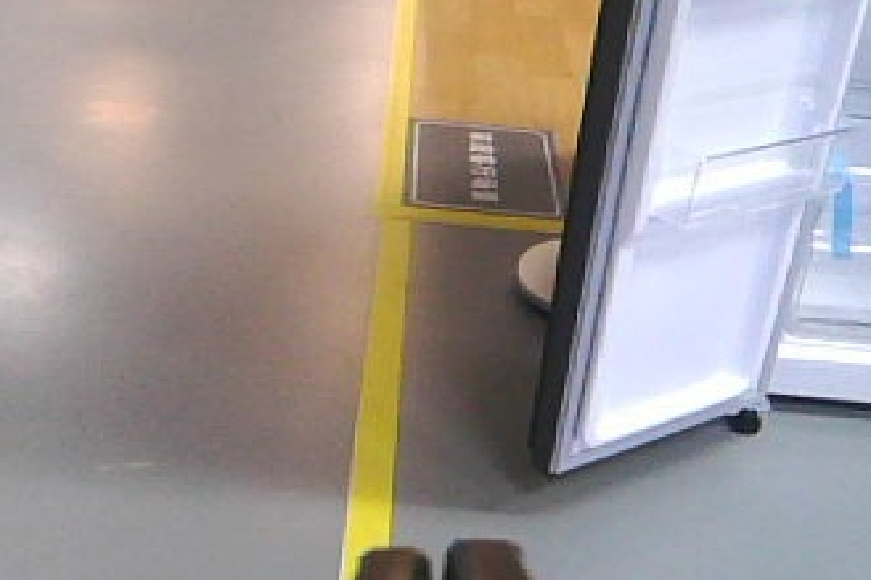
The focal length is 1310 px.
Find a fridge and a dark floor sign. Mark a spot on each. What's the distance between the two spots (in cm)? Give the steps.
Fridge: pixel (795, 223), depth: about 162.0 cm
Dark floor sign: pixel (467, 165), depth: about 256.1 cm
Offset in the image plane: about 41.1 cm
Depth offset = 256.1 - 162.0 = 94.1 cm
Distance = sqrt(offset in the image plane^2 + depth offset^2) = sqrt(41.1^2 + 94.1^2) = 102.7 cm
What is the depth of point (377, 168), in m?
2.50
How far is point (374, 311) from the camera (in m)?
2.01
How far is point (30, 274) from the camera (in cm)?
202.2
